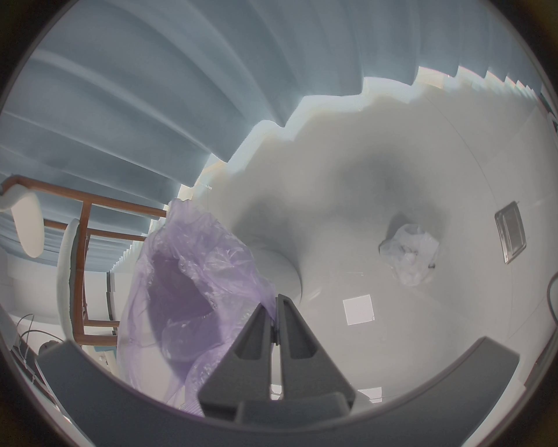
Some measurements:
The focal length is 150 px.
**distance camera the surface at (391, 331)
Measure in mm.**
around 202 millimetres

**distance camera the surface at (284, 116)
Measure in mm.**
around 355 millimetres

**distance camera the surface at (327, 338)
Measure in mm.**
around 257 millimetres

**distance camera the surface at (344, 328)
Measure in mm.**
around 247 millimetres

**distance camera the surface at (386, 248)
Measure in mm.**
around 235 millimetres

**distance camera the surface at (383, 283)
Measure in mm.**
around 235 millimetres

